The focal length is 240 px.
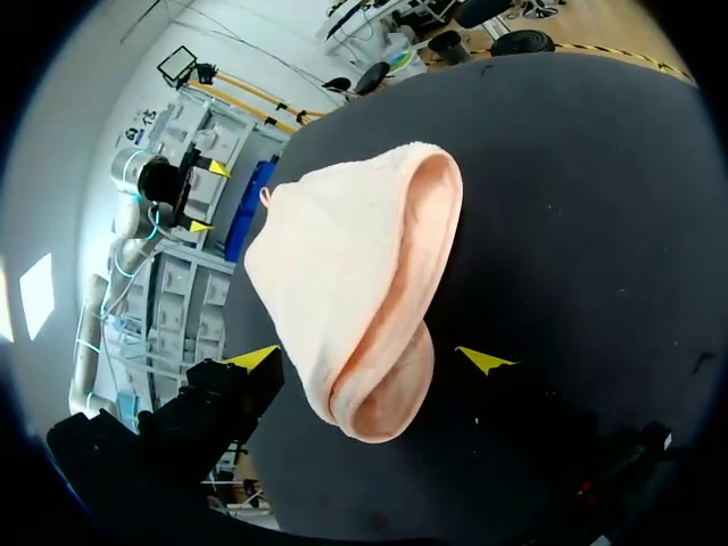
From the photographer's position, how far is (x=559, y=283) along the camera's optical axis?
0.290ft

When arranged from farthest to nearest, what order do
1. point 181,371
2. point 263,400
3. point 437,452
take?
1. point 181,371
2. point 437,452
3. point 263,400

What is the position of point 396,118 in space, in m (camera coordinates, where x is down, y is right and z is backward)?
(-0.173, 0.031, -0.234)

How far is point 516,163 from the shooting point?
118mm

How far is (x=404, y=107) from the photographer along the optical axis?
229 millimetres

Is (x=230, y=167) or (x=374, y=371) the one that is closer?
(x=374, y=371)

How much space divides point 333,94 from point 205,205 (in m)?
1.601

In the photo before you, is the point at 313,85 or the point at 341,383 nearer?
the point at 341,383

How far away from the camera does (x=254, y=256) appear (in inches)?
13.37

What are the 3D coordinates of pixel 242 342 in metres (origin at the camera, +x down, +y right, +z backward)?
(0.157, -0.272, -0.448)

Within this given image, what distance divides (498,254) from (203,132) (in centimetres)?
207.7

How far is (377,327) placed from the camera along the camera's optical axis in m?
0.124

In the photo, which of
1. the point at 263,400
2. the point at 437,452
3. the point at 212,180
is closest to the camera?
the point at 263,400

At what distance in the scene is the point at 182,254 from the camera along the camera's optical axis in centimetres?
153.9

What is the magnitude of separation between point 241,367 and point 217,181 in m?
1.940

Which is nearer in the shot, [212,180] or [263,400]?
[263,400]

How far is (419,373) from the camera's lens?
125 mm

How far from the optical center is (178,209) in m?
0.317

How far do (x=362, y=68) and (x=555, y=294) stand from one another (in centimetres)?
277.2

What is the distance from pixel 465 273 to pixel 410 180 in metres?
0.062

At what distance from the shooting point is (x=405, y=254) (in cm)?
12.8

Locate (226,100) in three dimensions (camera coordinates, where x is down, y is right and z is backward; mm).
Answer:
(-1391, -1172, -1338)

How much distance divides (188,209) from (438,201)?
1.983 metres
